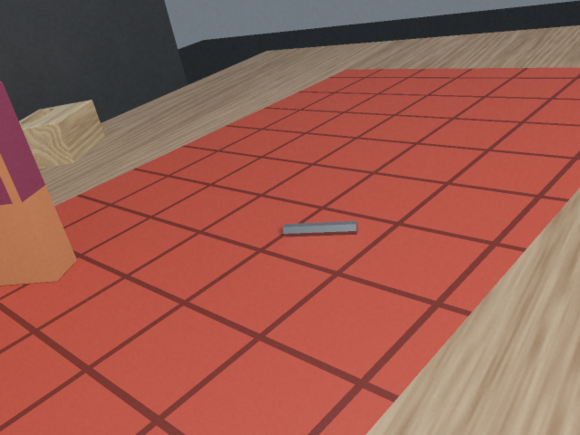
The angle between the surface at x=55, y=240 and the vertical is 0 degrees.
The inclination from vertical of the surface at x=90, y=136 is 0 degrees.
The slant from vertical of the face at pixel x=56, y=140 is 0 degrees.
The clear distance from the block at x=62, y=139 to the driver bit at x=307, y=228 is 24.6 cm.
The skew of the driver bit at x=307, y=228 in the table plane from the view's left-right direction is 16 degrees.
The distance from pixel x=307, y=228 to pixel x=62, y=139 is 26.0 cm.
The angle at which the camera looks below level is 26 degrees.
